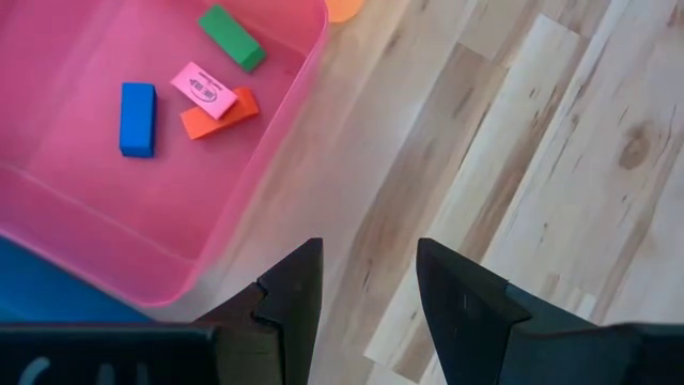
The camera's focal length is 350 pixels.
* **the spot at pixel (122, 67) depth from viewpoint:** 24.1 cm.
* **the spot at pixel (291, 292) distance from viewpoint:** 6.9 cm.
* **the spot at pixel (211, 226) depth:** 23.9 cm.
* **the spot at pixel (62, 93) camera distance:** 23.9 cm.
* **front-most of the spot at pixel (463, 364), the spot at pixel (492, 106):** The spot at pixel (463, 364).
